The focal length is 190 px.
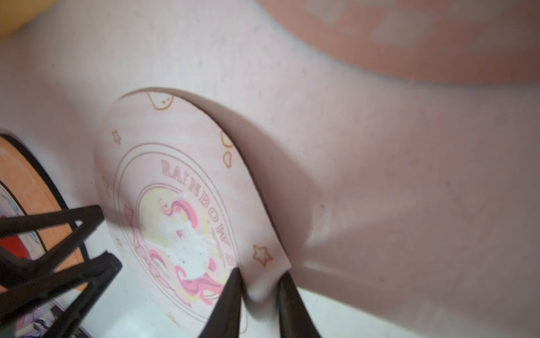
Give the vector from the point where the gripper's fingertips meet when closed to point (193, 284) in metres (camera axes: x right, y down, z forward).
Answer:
(-0.047, 0.021, 0.031)

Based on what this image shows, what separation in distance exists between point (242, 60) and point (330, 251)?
0.267 ft

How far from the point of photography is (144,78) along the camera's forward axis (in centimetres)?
9.7

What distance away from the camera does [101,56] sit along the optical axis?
0.107m

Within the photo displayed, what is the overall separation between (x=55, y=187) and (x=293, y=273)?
0.271m

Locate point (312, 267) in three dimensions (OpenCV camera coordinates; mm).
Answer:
(23, 43, 89)

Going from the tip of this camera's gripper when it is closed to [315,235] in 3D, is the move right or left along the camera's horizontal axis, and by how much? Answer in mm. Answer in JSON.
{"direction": "right", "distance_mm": 23}

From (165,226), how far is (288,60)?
0.364ft

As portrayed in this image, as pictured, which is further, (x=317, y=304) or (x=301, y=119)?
(x=317, y=304)

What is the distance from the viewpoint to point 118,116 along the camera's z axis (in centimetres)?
10.6

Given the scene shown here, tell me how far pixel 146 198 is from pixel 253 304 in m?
0.085

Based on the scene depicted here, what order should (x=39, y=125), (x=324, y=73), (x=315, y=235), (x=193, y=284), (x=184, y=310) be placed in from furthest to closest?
(x=39, y=125) > (x=184, y=310) > (x=193, y=284) > (x=315, y=235) > (x=324, y=73)

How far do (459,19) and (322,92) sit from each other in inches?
1.36

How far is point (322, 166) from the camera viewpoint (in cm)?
7.2

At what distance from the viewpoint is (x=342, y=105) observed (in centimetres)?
6.3

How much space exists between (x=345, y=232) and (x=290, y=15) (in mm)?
76

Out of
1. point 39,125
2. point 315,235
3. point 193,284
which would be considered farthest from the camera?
point 39,125

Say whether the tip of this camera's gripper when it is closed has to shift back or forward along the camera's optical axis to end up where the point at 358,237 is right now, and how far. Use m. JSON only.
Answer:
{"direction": "back", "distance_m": 0.020}

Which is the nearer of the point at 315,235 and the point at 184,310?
the point at 315,235

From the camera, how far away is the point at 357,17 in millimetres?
54

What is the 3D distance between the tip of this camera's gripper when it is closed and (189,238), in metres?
0.047

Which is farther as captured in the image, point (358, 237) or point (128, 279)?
point (128, 279)

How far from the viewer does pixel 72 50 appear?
11.7cm

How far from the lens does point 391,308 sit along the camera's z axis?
77 millimetres

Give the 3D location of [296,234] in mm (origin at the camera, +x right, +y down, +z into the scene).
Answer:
(16, 28, 88)

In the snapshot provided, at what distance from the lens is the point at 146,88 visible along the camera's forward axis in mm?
98

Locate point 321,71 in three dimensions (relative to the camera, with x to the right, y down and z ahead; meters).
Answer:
(0.019, -0.030, 0.062)
